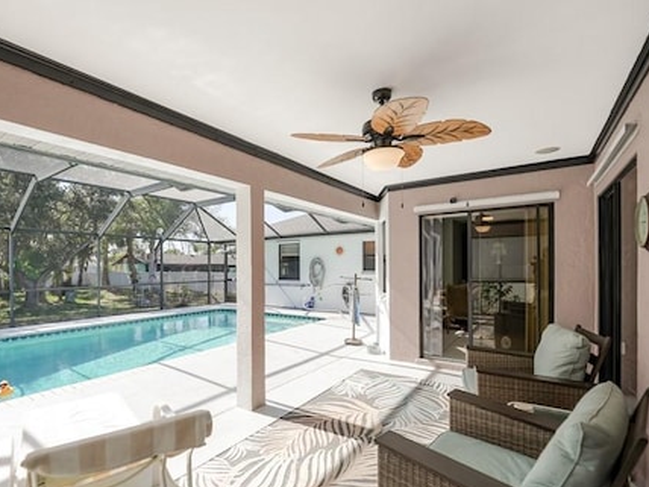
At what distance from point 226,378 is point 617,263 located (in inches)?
159

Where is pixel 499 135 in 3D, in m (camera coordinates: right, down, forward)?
(1.55, -0.96, 3.52)

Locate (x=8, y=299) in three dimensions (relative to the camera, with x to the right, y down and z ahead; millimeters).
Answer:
(-7073, 1252, 7002)

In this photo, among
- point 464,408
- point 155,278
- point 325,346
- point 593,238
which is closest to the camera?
point 464,408

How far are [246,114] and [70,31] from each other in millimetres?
1242

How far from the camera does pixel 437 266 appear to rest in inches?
208

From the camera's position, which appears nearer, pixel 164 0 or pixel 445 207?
pixel 164 0

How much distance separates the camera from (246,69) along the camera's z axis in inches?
83.4

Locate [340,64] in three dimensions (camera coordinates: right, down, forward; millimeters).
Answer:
(68, -1025, 2132)

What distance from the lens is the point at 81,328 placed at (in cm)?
739

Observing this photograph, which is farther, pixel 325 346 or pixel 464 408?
pixel 325 346

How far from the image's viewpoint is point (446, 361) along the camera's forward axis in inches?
197

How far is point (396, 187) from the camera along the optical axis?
540 centimetres

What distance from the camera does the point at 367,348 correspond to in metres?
5.87

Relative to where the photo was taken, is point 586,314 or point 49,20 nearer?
point 49,20

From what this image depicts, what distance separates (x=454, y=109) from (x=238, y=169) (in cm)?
183

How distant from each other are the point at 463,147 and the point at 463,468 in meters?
3.08

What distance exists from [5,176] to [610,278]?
10171 millimetres

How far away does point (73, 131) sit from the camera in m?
2.01

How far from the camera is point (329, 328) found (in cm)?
775

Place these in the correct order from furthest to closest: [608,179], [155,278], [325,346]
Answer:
[155,278] → [325,346] → [608,179]

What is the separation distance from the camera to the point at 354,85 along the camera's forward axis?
7.86 feet

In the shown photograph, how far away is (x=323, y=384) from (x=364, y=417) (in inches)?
36.4
